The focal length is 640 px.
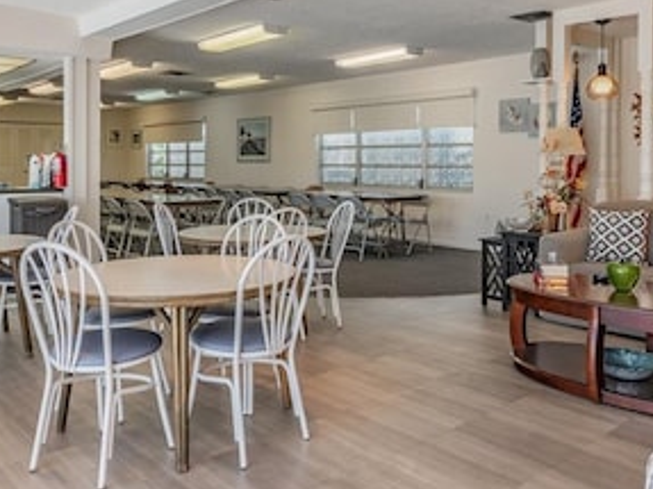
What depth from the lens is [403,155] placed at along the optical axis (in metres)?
9.67

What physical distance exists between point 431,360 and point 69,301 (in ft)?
7.66

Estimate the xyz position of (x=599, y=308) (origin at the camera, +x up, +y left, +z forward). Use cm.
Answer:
(-31, -143, 340)

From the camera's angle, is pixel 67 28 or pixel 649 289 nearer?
pixel 649 289

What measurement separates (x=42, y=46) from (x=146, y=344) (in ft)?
14.2

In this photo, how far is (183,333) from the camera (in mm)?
2664

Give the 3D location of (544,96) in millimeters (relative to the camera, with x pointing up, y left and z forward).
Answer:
(1405, -2053, 5867)

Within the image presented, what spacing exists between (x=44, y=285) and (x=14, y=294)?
7.55ft

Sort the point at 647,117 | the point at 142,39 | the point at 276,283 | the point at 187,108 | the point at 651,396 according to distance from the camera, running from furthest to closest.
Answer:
1. the point at 187,108
2. the point at 142,39
3. the point at 647,117
4. the point at 651,396
5. the point at 276,283

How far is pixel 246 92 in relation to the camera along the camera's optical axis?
1202cm

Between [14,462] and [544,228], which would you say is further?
[544,228]

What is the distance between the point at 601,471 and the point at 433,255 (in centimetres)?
587

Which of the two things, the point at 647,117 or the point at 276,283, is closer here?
the point at 276,283

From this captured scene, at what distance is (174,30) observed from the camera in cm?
638

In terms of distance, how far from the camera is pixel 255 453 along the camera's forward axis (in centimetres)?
286

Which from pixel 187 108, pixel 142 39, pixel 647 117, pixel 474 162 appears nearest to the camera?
pixel 647 117

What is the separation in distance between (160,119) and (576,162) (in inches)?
412

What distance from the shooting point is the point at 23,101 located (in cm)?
1123

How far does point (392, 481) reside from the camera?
8.60ft

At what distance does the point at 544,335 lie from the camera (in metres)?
4.72

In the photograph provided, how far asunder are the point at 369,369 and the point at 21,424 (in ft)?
6.14

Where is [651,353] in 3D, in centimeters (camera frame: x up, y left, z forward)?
(-62, -190, 385)

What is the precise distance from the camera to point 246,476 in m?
2.66
